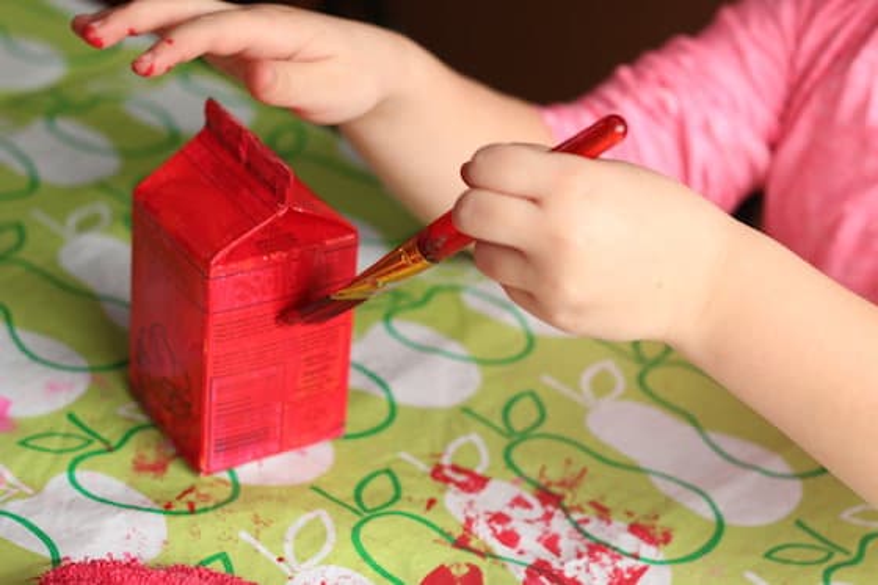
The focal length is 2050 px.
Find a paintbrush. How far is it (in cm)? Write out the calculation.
Location: (435, 240)
Endpoints: (281, 322), (623, 121)
Size in the image = sqrt((623 - 281)^2 + (322 - 121)^2) = 397 px
True size: about 11.4 cm
Depth = focal length * true size / size in the image = 2050 * 11.4 / 397 = 58.9 cm
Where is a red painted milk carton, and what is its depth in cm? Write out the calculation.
Location: (234, 301)
Endpoints: (212, 101), (250, 458)
Size in the image = sqrt((250 - 212)^2 + (458 - 101)^2) = 359 px
True size: about 11.3 cm
Depth = focal length * true size / size in the image = 2050 * 11.3 / 359 = 64.5 cm
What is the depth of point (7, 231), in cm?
75.4
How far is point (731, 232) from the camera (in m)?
0.612
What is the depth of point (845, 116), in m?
0.765
